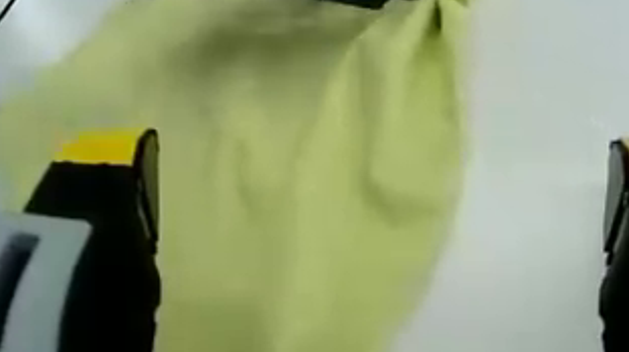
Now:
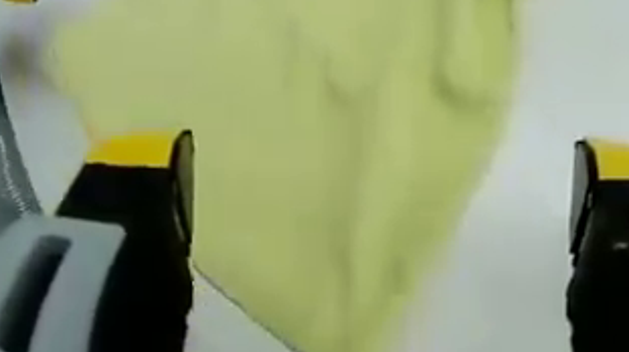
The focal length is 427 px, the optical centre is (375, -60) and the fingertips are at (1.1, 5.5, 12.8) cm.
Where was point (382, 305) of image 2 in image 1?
out of view
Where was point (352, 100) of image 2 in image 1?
[261, 205]
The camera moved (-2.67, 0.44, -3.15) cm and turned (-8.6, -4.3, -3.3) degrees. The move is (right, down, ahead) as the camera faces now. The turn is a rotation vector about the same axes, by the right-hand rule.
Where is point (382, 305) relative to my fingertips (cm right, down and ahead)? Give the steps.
Match in image 1: out of view, so can't triangulate
Depth by eye ≈ 10.4 cm
Right of the camera ≈ 0.2 cm
Down from the camera ≈ 12.2 cm
Offset = (right, down, depth) - fingertips = (0.2, 12.2, 10.4) - (1.1, 5.5, 12.8) = (-0.9, 6.7, -2.4) cm
Between the fingers? no
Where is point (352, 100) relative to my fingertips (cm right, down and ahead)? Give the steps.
Match in image 1: (261, 205)
Lens distortion: too large to triangulate
Depth by eye ≈ 18.8 cm
Right of the camera ≈ -1.1 cm
Down from the camera ≈ 7.4 cm
Offset = (right, down, depth) - fingertips = (-1.1, 7.4, 18.8) - (1.1, 5.5, 12.8) = (-2.2, 1.9, 6.0) cm
Between the fingers? no
